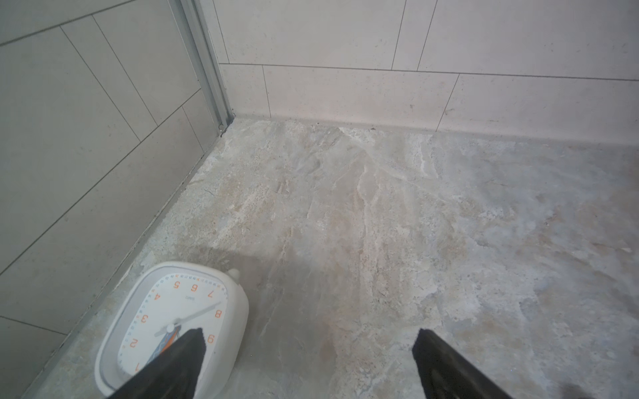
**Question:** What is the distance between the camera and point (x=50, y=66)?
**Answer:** 20.6 cm

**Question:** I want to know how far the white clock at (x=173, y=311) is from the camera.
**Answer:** 17.3 cm

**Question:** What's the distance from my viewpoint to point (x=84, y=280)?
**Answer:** 25.0 cm

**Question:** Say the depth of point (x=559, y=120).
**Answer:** 33.8 cm

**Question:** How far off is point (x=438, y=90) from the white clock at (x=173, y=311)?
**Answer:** 42.8 cm

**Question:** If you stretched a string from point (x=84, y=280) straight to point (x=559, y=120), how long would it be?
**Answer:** 66.8 cm

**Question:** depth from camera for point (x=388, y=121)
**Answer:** 39.1 cm

